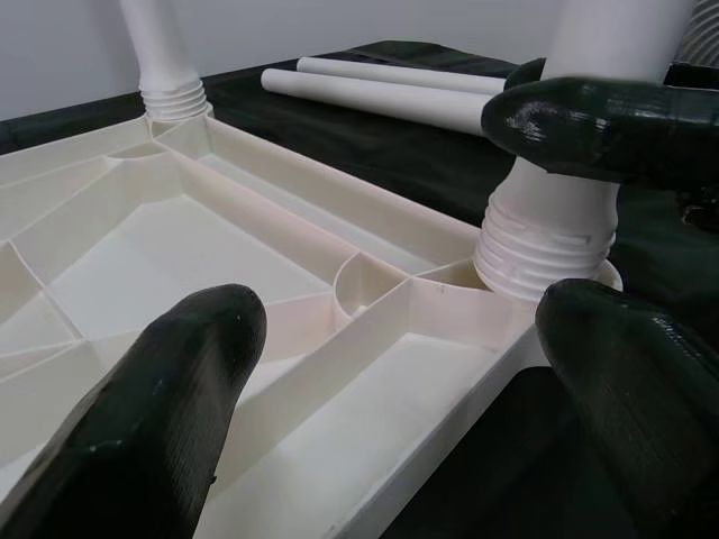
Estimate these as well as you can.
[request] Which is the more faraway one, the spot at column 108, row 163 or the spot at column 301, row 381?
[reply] The spot at column 108, row 163
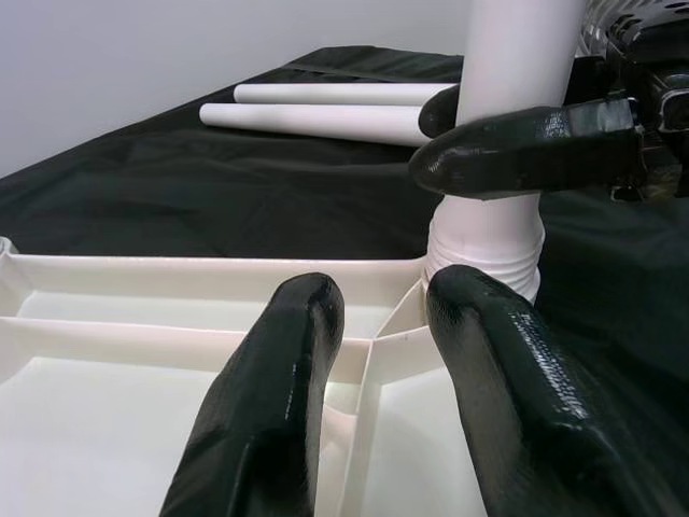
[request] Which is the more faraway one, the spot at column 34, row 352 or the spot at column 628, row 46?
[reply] The spot at column 34, row 352
